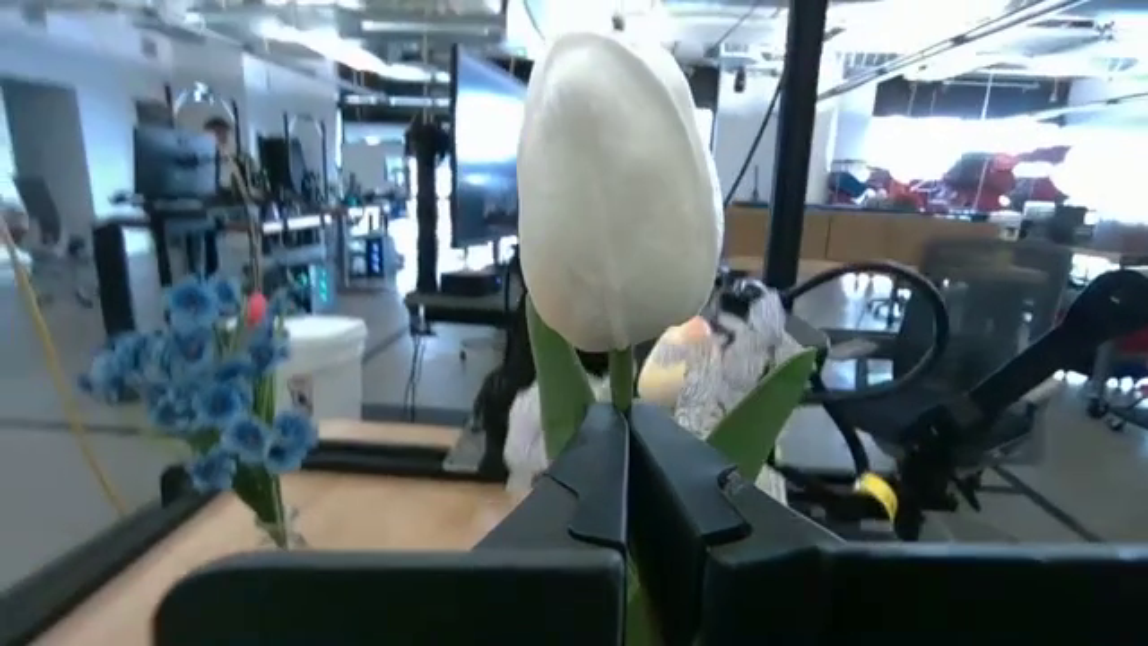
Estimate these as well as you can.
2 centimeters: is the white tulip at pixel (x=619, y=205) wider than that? yes
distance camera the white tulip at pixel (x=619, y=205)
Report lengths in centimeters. 9.8 centimeters
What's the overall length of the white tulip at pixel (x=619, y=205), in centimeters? 5.3 centimeters
